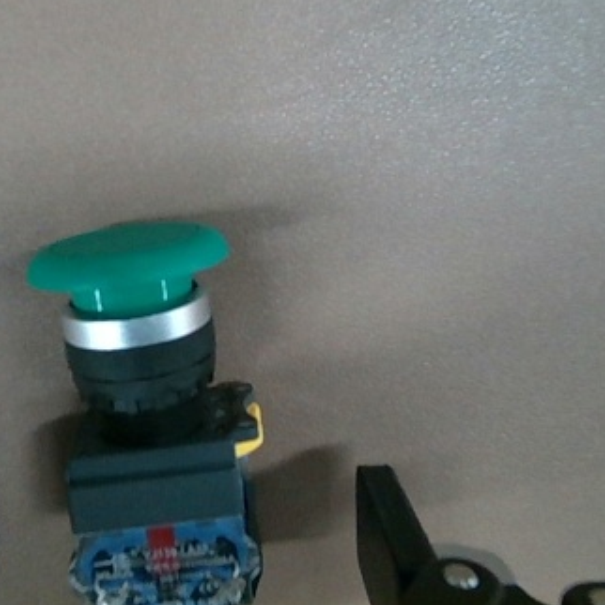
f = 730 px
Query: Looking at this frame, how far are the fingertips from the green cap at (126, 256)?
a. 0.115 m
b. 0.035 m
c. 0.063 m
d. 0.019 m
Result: c
